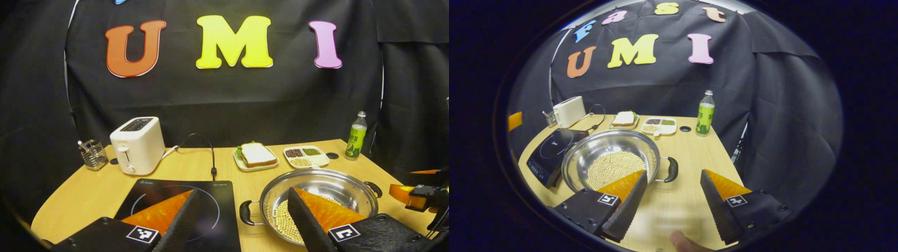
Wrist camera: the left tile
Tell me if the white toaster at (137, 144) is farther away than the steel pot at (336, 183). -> yes
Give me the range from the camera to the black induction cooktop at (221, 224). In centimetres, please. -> 29.8 cm
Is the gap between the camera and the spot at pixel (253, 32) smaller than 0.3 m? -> no
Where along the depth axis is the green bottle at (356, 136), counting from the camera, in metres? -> 0.454 m
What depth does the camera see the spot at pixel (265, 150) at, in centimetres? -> 58.8 cm
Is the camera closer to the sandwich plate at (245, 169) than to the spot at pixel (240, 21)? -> yes
